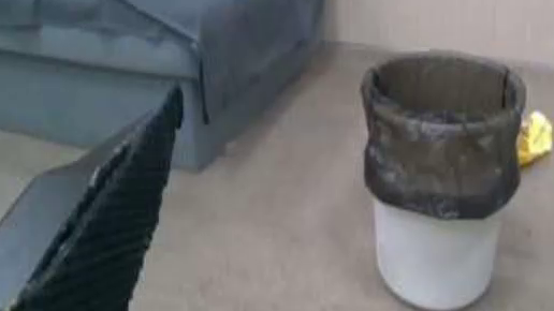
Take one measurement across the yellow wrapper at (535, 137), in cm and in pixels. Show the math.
Real span ≈ 11.5 cm
Edge pixels: (535, 112), (535, 160)
Span in the image = 160 − 112 = 48 px
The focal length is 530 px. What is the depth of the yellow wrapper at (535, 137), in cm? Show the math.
Depth = focal length × real span / span in the image = 530 × 11.5 / 48 = 127.0 cm
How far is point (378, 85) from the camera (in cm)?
87.2
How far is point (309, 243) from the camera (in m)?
0.986
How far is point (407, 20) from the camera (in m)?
1.775
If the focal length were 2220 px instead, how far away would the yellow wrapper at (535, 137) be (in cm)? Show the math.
Depth = focal length × real span / span in the image = 2220 × 11.5 / 48 = 531.9 cm
